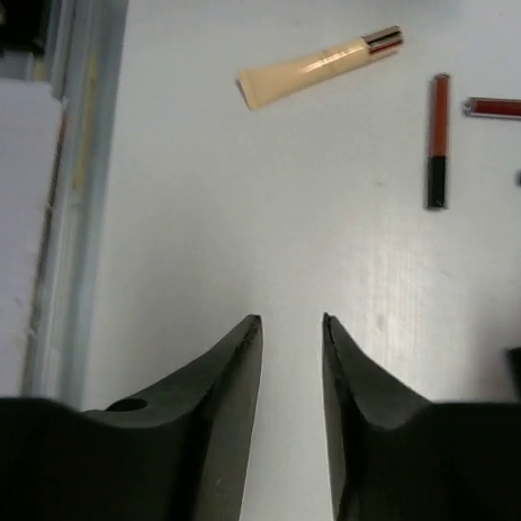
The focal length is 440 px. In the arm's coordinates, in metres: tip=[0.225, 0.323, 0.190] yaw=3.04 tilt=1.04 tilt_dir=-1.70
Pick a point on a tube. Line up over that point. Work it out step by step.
Tube: at (321, 63)
Where the gripper would land: (288, 336)
Gap right in the picture: about 0.021 m
Gap up in the picture: about 0.206 m
Picture right, in the arm's axes = (cos(yaw), sin(yaw)) = (cos(3.04), sin(3.04)) = (-0.995, 0.101)
Picture up, in the arm's axes = (-sin(yaw), cos(yaw)) = (-0.101, -0.995)
Move = gap right * picture right + gap up * picture up = 0.021 * (-0.995, 0.101) + 0.206 * (-0.101, -0.995) = (-0.042, -0.203) m
Goal = tip + move = (0.225, 0.323) + (-0.042, -0.203) = (0.183, 0.120) m
Length of the move = sqrt((-0.042)^2 + (-0.203)^2) = 0.207 m
Lined up before moving (within 0.02 m)? 0.207 >= 0.02, so no
